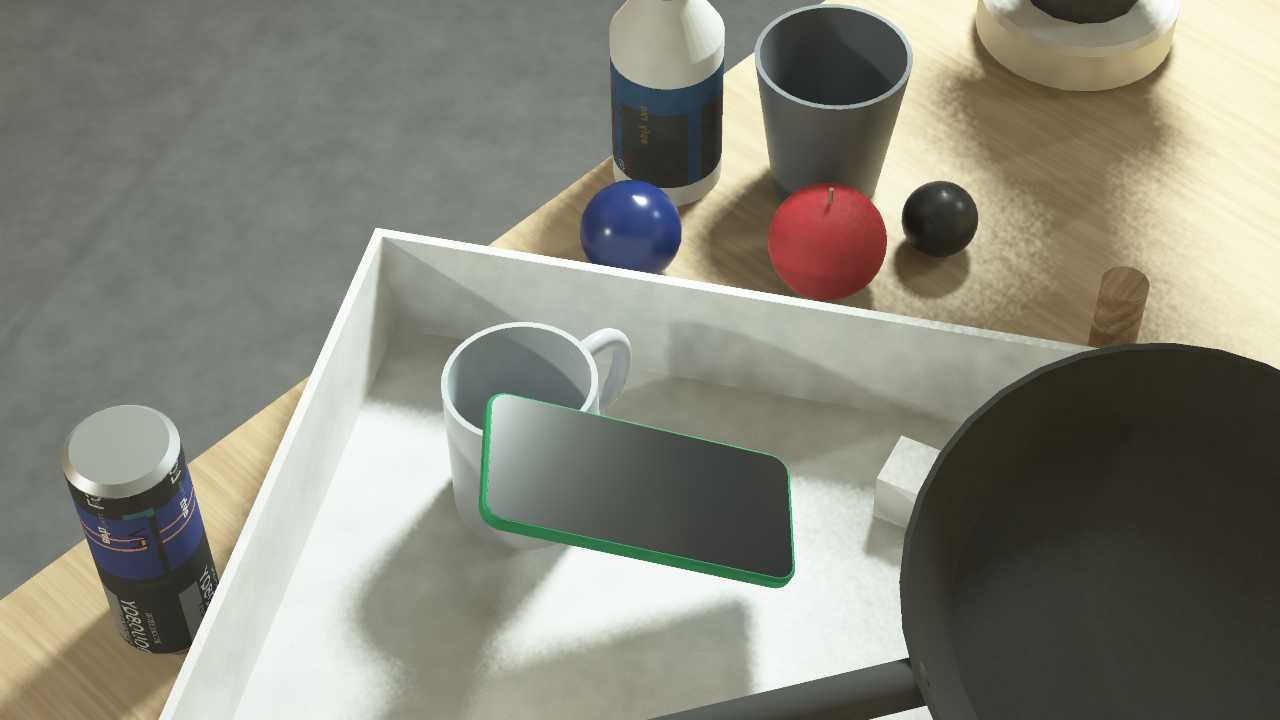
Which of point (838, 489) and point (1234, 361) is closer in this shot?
point (1234, 361)

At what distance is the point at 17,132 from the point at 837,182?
1.629 metres

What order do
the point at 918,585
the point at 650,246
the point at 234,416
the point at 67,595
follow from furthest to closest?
the point at 234,416
the point at 650,246
the point at 67,595
the point at 918,585

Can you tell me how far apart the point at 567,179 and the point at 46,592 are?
59.17 inches

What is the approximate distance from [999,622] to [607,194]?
35.0 centimetres

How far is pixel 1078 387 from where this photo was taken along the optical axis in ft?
3.223

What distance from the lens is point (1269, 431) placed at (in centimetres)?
98.6

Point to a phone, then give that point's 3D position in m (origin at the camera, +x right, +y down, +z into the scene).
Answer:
(635, 491), at (-0.002, 0.061, 1.014)

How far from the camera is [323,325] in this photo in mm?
2391

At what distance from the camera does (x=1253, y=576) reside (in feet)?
3.204

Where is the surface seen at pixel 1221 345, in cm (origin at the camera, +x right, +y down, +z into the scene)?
(31.6, -0.8, 118.3)

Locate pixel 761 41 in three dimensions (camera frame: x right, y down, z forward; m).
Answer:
(0.067, -0.176, 1.206)

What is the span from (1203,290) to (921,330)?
0.679 feet

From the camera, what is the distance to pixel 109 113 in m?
2.619

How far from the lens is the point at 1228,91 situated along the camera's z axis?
1.316 metres

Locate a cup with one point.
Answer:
(830, 73)

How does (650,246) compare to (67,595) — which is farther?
(650,246)

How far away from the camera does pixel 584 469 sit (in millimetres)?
1011

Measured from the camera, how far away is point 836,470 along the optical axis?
1.126 m
